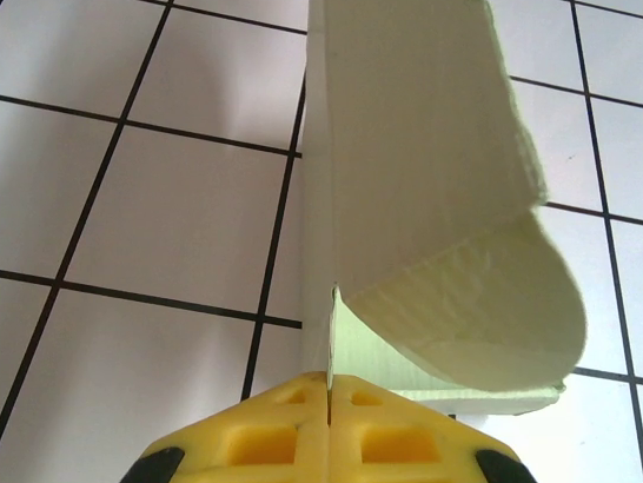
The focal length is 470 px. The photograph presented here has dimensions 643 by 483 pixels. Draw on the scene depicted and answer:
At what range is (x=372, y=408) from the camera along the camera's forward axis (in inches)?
3.05

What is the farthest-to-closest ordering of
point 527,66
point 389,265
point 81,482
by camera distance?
point 527,66
point 81,482
point 389,265

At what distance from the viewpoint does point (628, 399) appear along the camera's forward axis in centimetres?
24.4

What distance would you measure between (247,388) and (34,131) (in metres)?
0.184

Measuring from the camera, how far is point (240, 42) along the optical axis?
0.304m

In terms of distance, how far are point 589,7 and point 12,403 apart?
0.472 meters

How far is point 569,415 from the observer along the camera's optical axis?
0.236 metres

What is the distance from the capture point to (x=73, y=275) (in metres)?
0.228

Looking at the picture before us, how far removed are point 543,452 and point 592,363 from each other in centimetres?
5.7

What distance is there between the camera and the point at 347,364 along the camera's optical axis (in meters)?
0.222

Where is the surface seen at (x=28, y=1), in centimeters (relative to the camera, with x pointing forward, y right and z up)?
(29.1, -18.8, 15.4)

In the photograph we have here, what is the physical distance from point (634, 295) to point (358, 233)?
10.41 inches

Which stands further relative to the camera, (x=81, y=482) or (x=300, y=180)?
(x=300, y=180)

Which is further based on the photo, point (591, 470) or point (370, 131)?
point (591, 470)

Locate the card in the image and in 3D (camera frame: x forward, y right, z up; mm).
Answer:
(416, 123), at (69, 14, 18)

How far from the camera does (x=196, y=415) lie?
0.212 metres

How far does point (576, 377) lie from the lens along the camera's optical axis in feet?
0.803

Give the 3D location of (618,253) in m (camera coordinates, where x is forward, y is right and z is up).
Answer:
(0.280, 0.179, -0.007)
